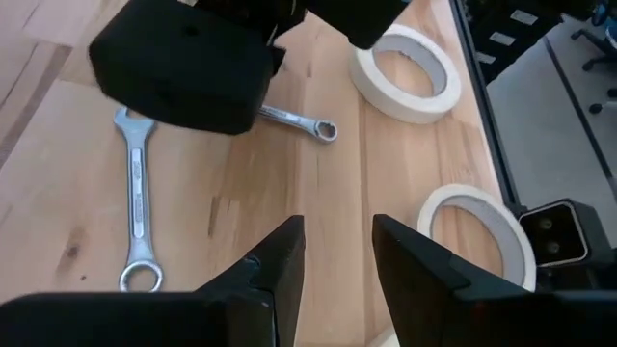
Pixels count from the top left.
<question>Which edge of the photo, left or right, is the tape roll at <418, 110> farther from?</question>
<answer>left</answer>
<question>If this photo were flipped left to right, which half would the tape roll at <418, 110> appear in, right or left?</question>
<answer>left</answer>
<question>If the gripper swept sideways toward the small silver wrench at <136, 128>, which of its sides, left or right, would the gripper reach last, as seen from the camera?</question>
<answer>left</answer>
